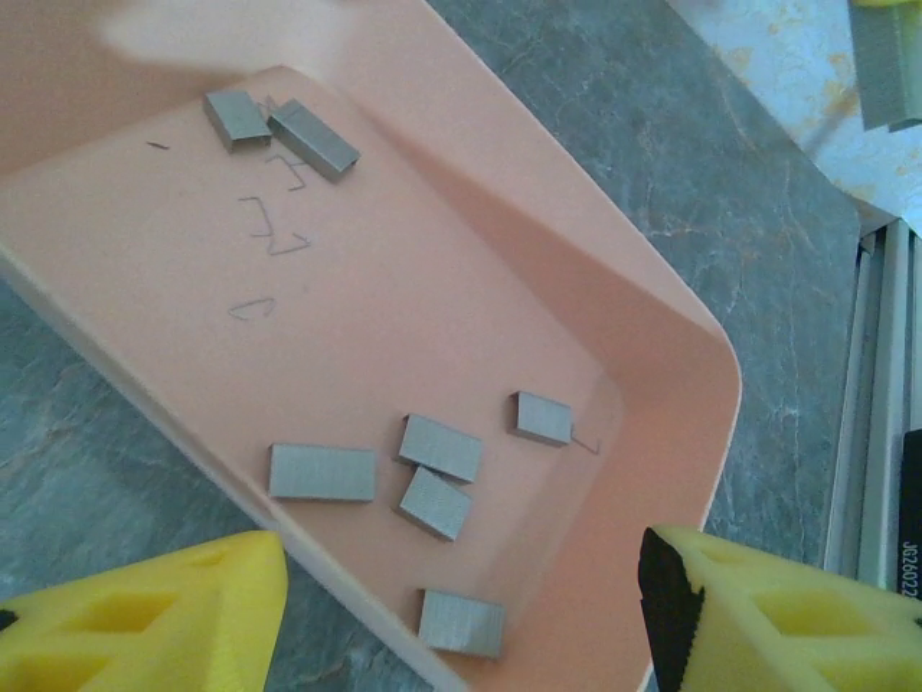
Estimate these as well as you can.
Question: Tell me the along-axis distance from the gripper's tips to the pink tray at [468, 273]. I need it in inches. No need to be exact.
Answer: 4 inches

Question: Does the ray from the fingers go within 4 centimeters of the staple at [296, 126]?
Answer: no

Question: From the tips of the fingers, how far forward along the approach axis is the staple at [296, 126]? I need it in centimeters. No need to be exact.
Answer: 11 centimeters

